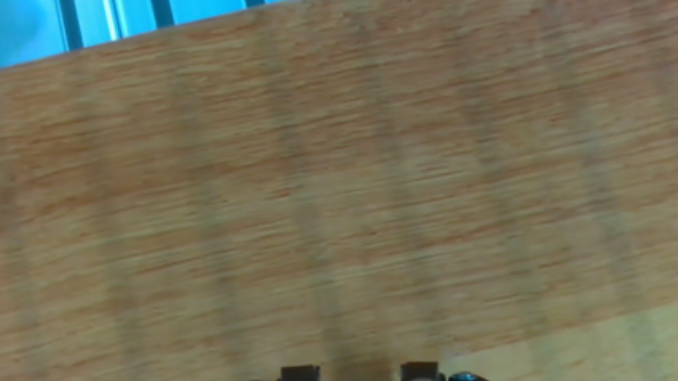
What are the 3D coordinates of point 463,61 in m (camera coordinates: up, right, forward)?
(0.055, 0.053, 0.306)

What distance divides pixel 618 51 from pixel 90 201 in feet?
0.760

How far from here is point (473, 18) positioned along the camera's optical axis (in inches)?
12.14

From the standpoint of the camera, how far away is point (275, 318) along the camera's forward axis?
0.296 meters

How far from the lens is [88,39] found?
1.044ft

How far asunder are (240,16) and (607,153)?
16.7 centimetres

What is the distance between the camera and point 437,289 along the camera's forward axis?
0.294 meters

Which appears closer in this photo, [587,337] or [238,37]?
[587,337]

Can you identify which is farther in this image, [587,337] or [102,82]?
[102,82]

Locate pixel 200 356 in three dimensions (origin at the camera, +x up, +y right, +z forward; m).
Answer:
(-0.067, -0.056, 0.295)

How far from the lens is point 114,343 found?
0.977ft

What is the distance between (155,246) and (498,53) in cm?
16.6

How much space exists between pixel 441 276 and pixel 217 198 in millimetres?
99

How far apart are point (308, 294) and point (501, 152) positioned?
100 millimetres

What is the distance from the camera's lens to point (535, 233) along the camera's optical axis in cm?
29.5

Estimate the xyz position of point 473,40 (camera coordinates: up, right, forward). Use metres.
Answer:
(0.064, 0.057, 0.307)

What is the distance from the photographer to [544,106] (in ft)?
0.991

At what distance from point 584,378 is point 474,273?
0.197 feet

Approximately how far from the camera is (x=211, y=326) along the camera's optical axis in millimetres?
297

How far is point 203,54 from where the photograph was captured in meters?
0.312
